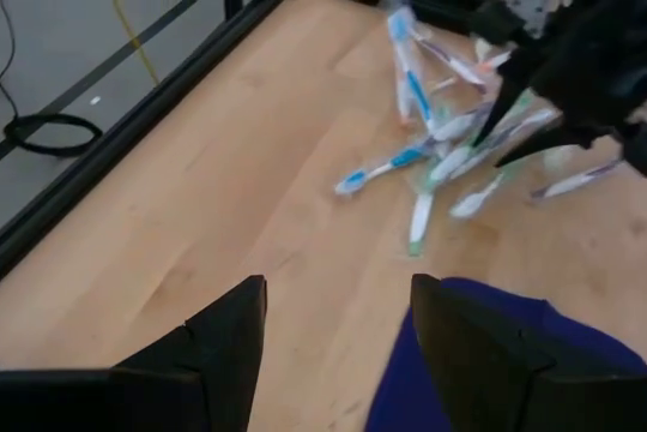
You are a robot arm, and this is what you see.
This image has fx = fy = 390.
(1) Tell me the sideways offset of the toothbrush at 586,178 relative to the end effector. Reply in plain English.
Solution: The arm's lateral step to align the jaws with the toothbrush at 586,178 is 10.5 inches to the right.
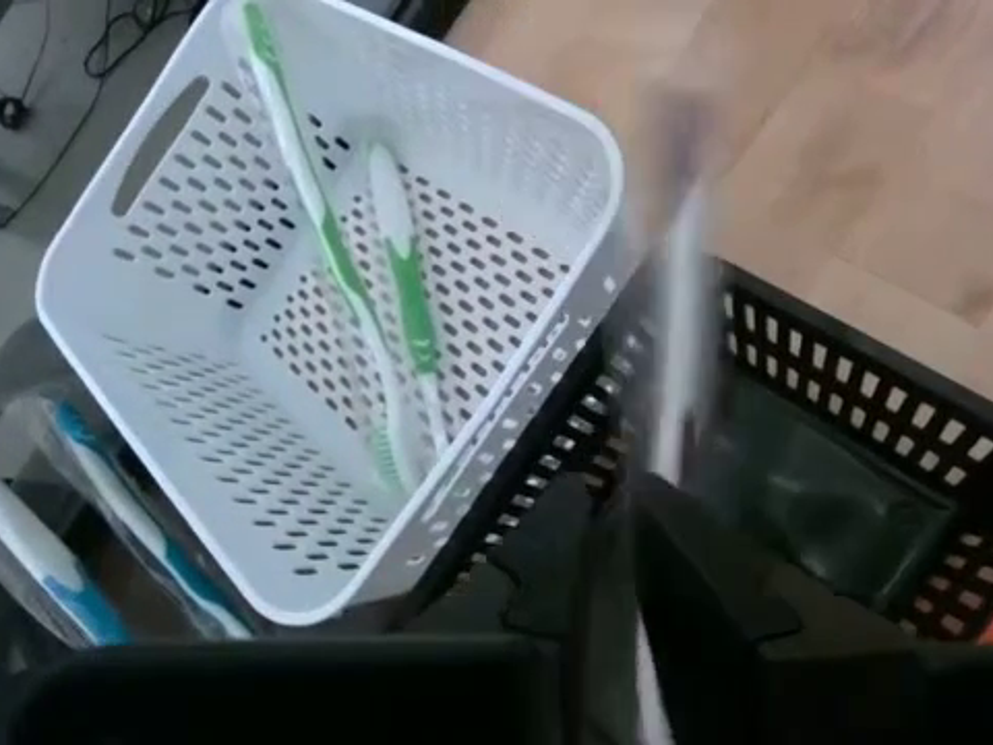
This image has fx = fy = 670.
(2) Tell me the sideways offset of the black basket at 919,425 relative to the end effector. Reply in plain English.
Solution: The arm's lateral step to align the jaws with the black basket at 919,425 is 3.3 inches to the right.
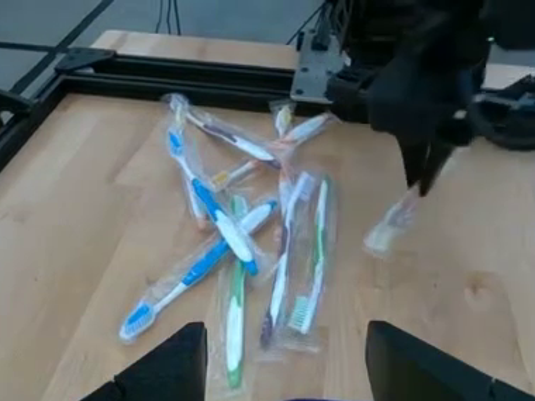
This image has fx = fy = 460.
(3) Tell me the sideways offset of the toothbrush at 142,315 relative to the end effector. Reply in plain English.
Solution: The arm's lateral step to align the jaws with the toothbrush at 142,315 is 3.4 inches to the left.
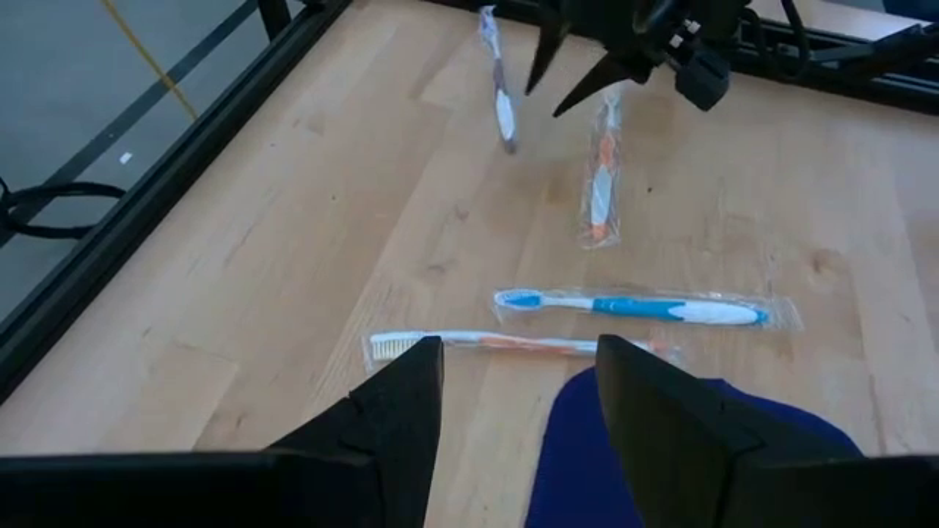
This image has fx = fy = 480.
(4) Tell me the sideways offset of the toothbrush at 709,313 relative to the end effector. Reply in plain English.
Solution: The arm's lateral step to align the jaws with the toothbrush at 709,313 is 5.7 inches to the right.
